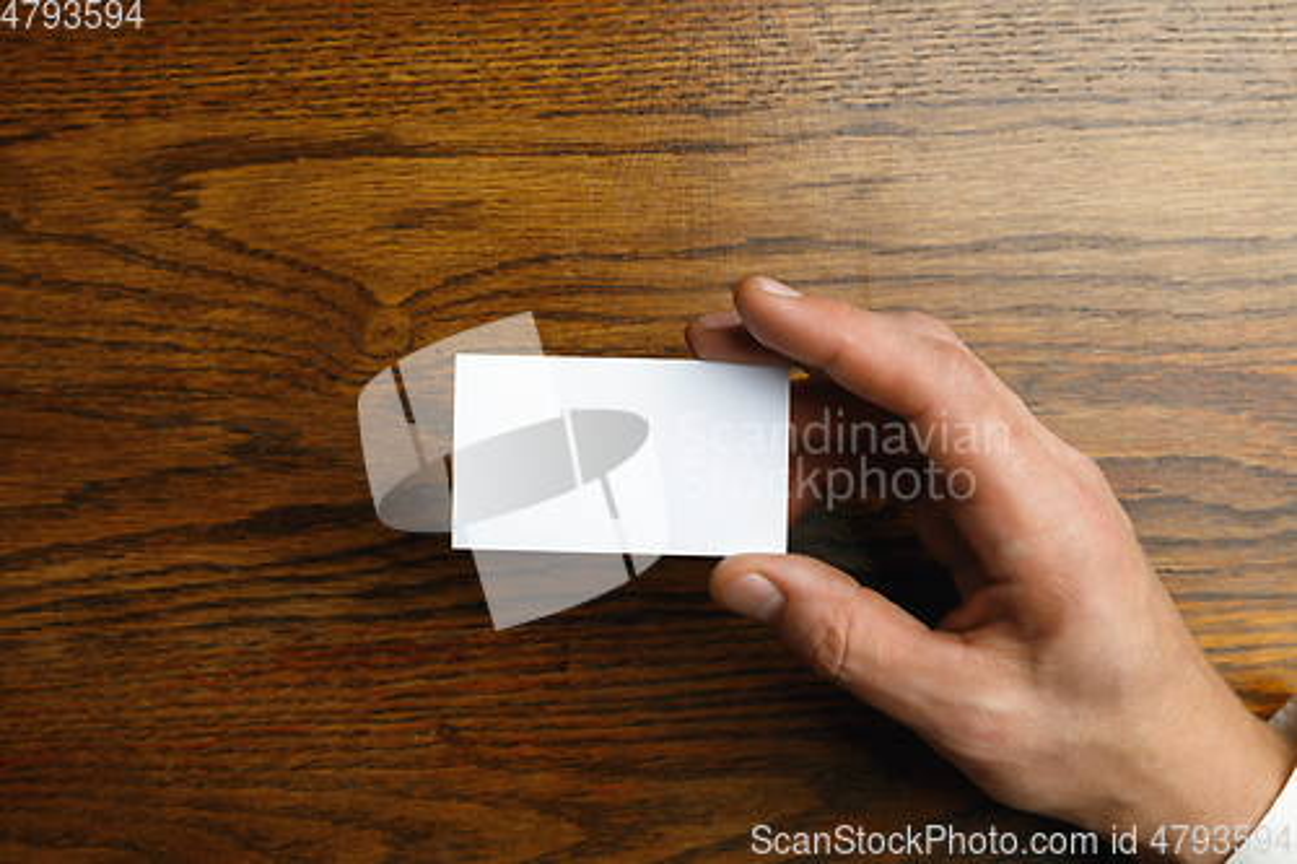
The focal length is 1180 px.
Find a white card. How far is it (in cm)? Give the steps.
Pixel: (618, 455)
Edges: (455, 450), (787, 463)
Size in the image = sqrt((787 - 455)^2 + (463 - 450)^2) = 332 px
True size ≈ 8.9 cm
Depth = focal length * true size / size in the image = 1180 * 8.9 / 332 = 31.6 cm
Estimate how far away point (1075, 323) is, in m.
0.358
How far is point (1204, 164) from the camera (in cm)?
36.3
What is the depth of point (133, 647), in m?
0.350
